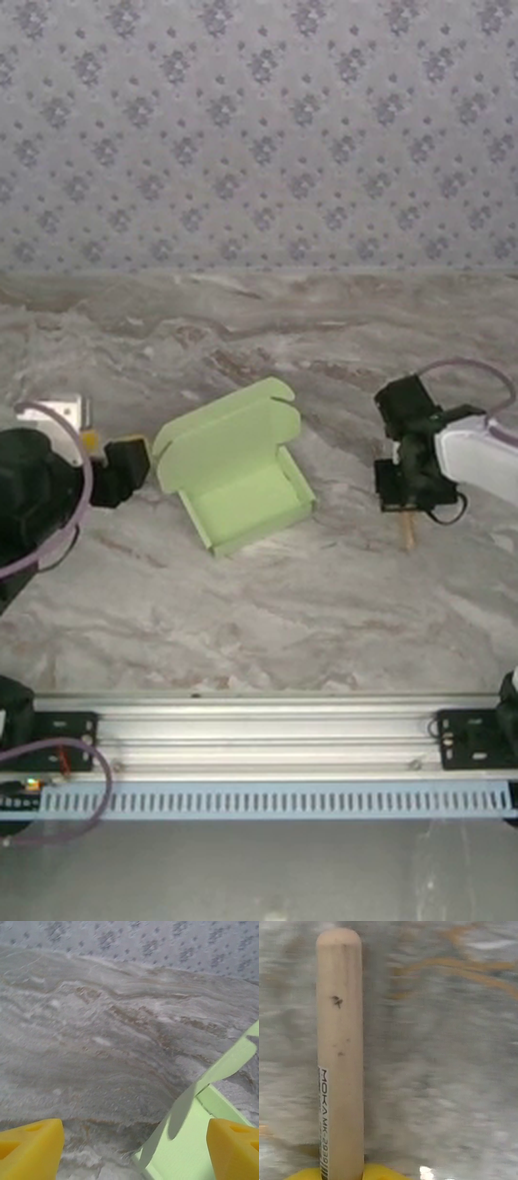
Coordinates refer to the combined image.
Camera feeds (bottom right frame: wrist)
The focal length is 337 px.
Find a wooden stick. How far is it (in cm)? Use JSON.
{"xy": [339, 1058], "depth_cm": 7.6}
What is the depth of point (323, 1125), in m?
0.081
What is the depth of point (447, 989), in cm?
8.3
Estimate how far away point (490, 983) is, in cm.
8.3
